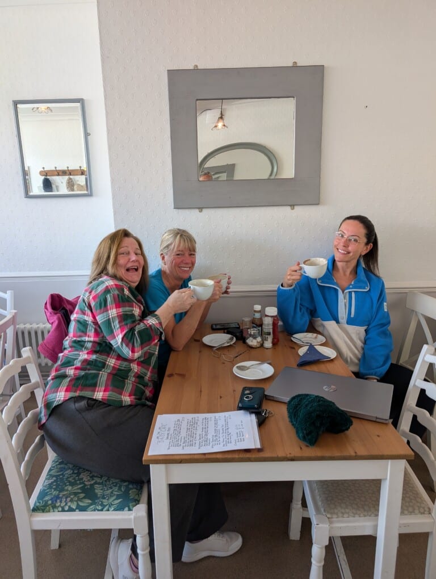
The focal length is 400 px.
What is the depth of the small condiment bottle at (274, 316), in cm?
191.3
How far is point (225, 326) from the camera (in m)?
2.143
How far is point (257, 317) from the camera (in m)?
1.921
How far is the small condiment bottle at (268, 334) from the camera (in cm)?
186.1
